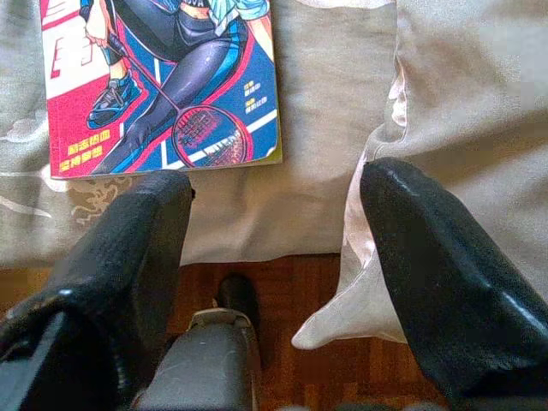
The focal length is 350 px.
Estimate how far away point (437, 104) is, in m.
0.16
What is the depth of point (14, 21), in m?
0.23
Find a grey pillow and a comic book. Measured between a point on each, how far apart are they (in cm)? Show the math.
Grey pillow: at (462, 86), depth ≈ 14.8 cm
Comic book: at (162, 81), depth ≈ 22.6 cm
Difference across the image ≈ 15.8 cm
Depth difference = 22.6 - 14.8 = 7.8 cm
Distance = √(difference across the image² + depth difference²) = √(15.8² + 7.8²) = 17.6 cm
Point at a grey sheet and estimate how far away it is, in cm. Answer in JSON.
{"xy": [325, 110], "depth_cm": 22.7}
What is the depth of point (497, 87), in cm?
13.6
